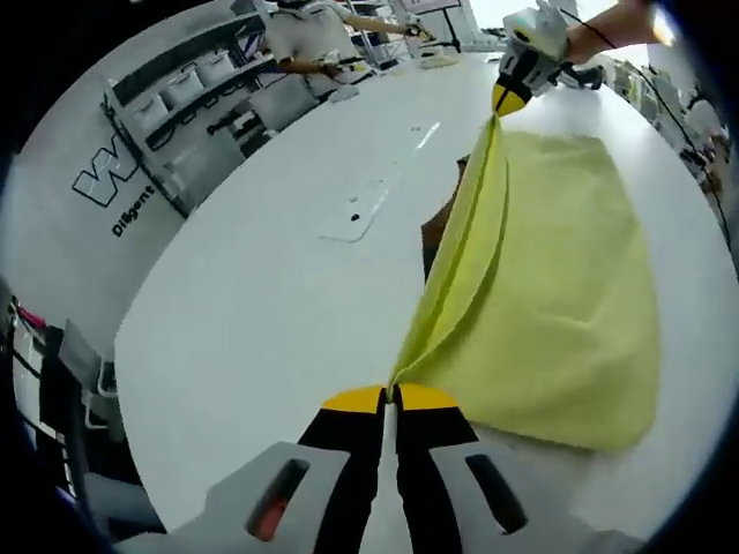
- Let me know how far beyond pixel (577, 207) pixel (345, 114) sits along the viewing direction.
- About 15.6 inches
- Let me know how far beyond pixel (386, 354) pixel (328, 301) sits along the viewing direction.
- About 1.6 inches
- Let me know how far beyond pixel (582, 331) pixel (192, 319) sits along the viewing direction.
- About 6.0 inches
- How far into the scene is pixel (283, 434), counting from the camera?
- About 5.6 inches
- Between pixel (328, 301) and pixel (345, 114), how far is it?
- About 22.8 inches
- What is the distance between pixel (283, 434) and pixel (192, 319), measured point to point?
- About 8.7 inches
